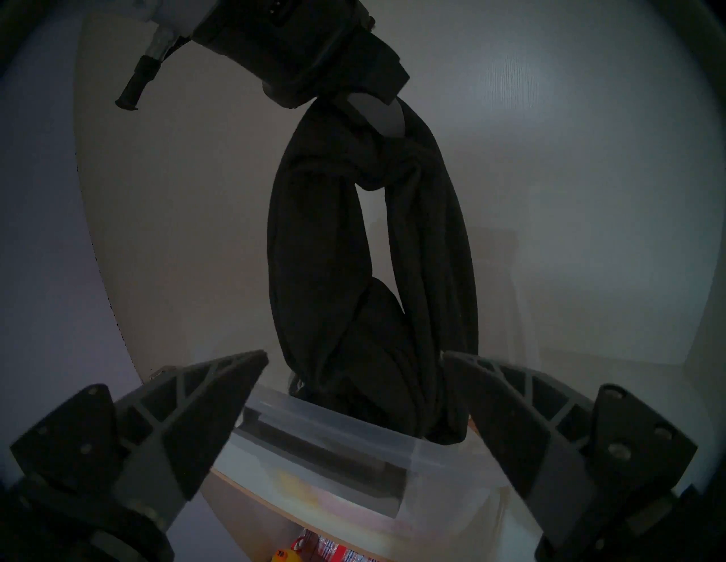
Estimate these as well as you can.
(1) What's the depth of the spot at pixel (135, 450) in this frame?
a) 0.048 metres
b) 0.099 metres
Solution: a
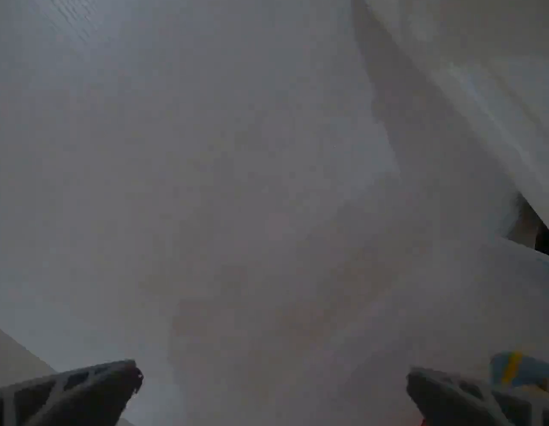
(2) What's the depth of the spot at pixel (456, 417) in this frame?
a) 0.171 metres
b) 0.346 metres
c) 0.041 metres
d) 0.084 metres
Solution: d
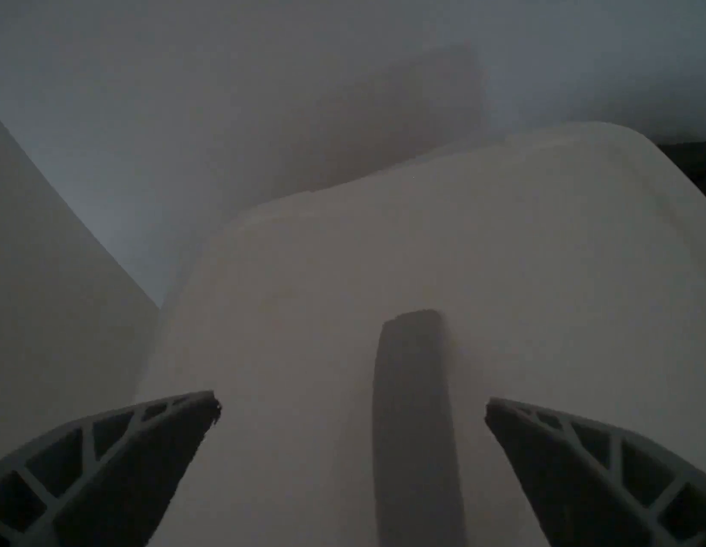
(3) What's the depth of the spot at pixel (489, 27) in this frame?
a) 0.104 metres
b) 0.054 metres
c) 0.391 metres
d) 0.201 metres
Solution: c
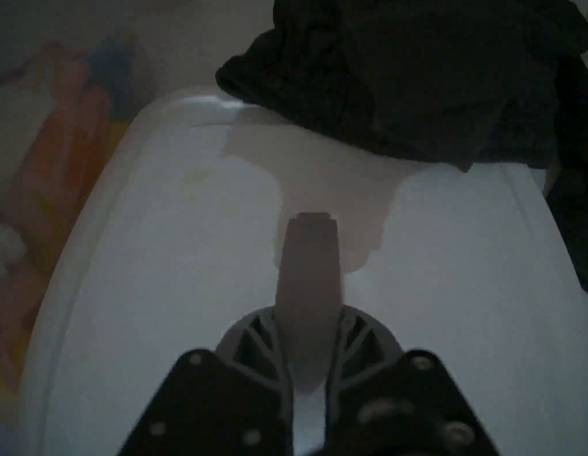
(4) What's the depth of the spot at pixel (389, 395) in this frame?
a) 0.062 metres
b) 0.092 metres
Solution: a
